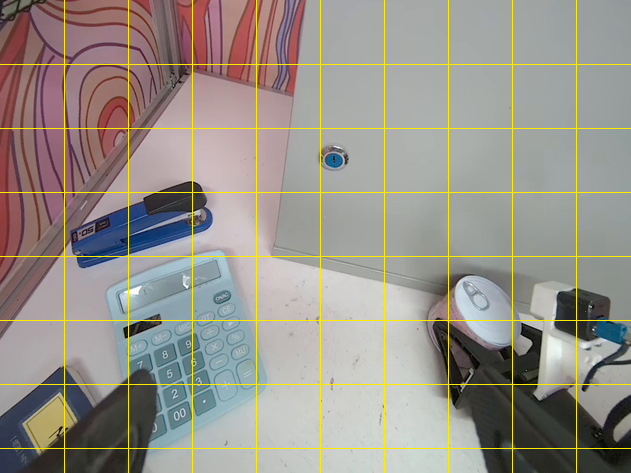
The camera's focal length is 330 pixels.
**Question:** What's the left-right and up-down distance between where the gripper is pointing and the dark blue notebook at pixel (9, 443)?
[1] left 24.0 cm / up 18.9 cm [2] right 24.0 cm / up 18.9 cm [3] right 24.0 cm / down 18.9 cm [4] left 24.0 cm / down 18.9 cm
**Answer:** 4

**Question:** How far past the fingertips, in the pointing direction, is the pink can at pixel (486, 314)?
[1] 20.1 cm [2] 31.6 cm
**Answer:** 1

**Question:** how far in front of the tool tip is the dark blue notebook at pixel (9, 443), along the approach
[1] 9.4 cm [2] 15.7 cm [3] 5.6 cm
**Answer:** 1

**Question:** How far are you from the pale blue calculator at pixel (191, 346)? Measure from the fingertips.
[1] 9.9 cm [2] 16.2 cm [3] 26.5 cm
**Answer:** 3

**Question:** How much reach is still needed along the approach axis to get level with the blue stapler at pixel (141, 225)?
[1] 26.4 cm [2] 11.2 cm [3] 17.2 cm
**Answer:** 1

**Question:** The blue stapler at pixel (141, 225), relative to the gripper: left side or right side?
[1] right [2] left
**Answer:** 2

